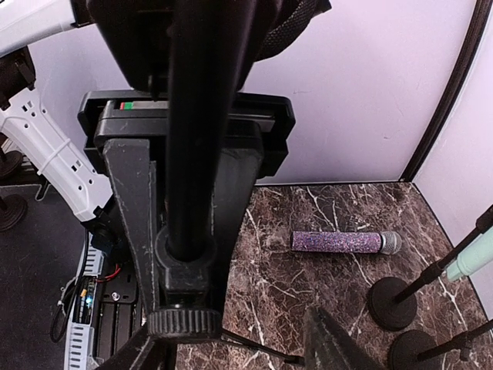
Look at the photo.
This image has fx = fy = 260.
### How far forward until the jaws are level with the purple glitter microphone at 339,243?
Around 313 millimetres

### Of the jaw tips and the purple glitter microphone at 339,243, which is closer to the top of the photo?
The purple glitter microphone at 339,243

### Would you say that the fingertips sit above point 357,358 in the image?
Yes

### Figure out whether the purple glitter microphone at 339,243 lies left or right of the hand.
Right

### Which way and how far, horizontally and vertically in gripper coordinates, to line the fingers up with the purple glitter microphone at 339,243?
Right 187 millimetres, down 211 millimetres

